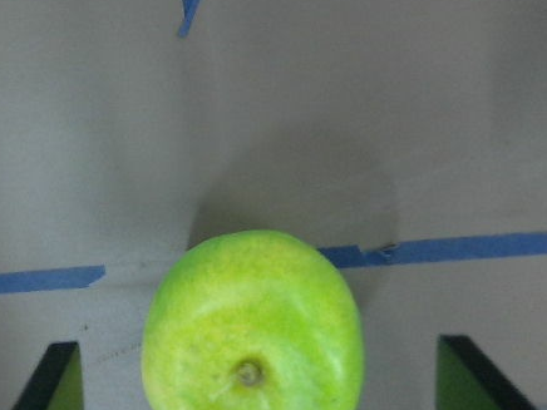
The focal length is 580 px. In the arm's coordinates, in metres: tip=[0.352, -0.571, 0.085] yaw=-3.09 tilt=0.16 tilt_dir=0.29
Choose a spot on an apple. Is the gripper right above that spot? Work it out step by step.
Apple: pixel (252, 344)
Spot straight below the gripper: (263, 308)
Offset right in the picture ≈ -0.004 m
Offset up in the picture ≈ -0.012 m
Picture right, in the arm's axes = (cos(yaw), sin(yaw)) = (cos(-3.09), sin(-3.09)) = (-0.999, -0.052)
Picture up, in the arm's axes = (-sin(yaw), cos(yaw)) = (0.052, -0.999)
Move = offset right * picture right + offset up * picture up = -0.004 * (-0.999, -0.052) + (-0.012) * (0.052, -0.999) = (0.003, 0.012) m
Goal = tip + move = (0.352, -0.571) + (0.003, 0.012) = (0.355, -0.559) m
Length of the move = sqrt(0.003^2 + 0.012^2) = 0.012 m
Lined up (within 0.02 m)? 0.012 < 0.02, so yes
